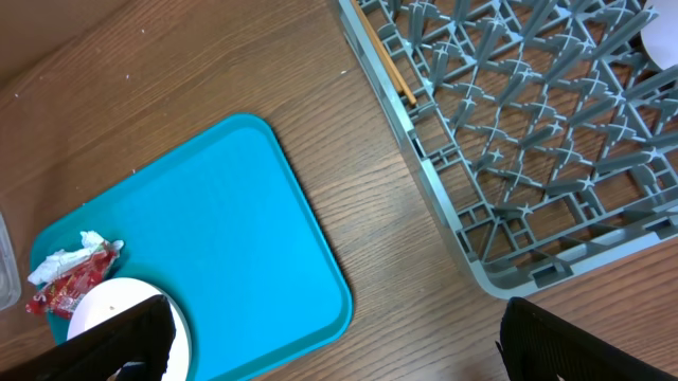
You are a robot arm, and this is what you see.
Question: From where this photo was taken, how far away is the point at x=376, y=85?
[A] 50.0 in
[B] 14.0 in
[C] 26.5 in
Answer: [B]

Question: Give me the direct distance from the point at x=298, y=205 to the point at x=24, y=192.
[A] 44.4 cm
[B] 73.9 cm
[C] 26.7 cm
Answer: [A]

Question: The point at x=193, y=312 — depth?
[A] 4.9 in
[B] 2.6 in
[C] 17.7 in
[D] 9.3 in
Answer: [C]

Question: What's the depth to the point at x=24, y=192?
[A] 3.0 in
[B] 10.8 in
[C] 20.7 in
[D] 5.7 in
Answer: [C]

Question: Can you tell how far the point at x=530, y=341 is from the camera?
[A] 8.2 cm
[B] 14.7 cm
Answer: [A]

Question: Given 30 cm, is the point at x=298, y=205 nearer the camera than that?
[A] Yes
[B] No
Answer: [B]

